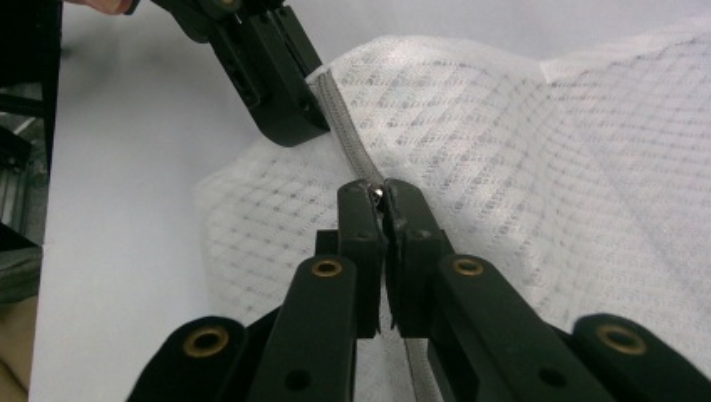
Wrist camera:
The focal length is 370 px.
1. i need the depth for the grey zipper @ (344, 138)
around 10.7 cm
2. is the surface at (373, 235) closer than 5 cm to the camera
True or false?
false
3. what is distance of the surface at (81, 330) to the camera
around 15.3 cm
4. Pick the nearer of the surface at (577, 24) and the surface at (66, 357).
the surface at (66, 357)
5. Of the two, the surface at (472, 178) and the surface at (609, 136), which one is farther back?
the surface at (609, 136)
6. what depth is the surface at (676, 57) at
around 15.5 cm
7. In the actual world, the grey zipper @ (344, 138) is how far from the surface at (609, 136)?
around 11.2 cm
